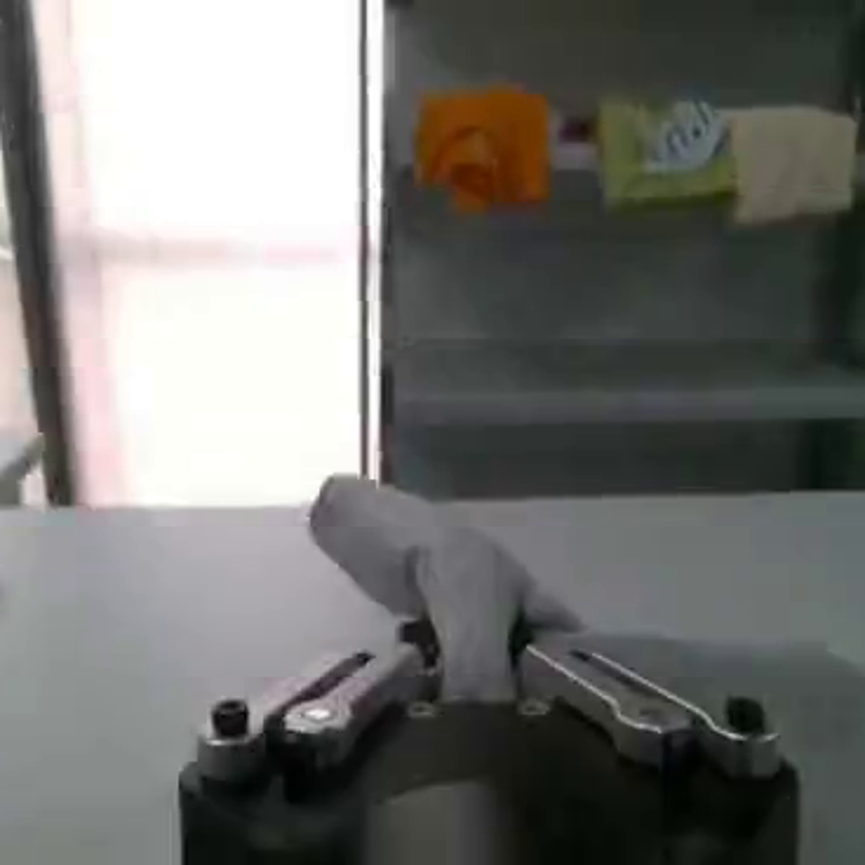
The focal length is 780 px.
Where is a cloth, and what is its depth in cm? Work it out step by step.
Position in the image: (485, 128)
Edges: (417, 149), (548, 149)
Size in pixels = 548 − 417 = 131 px
True size ≈ 18.0 cm
Depth = focal length × true size ÷ size in pixels = 780 × 18.0 ÷ 131 = 107.2 cm
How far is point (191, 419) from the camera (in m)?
1.722
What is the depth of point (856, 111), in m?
1.424
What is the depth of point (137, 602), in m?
0.464
